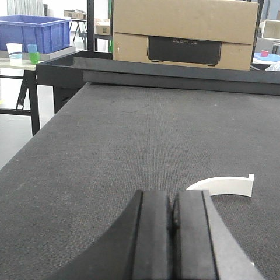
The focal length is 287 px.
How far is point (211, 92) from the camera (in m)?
0.95
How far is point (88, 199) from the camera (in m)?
0.38
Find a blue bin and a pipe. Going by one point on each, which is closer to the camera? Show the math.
Blue bin: pixel (27, 32), depth ≈ 138.3 cm
Pipe: pixel (225, 185), depth ≈ 40.5 cm
Compare the depths: 40.5 < 138.3
Answer: pipe
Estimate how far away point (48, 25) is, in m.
1.44
